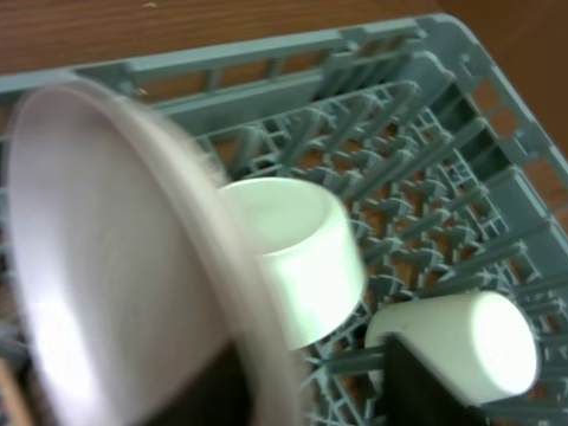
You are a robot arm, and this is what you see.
Robot, is the white cup at pixel (x=294, y=214) under 5 centimeters from your finger tips? No
Fingertips to the grey dish rack at pixel (x=415, y=135): how far? Roughly is fine. Tell me briefly. roughly 37 centimeters
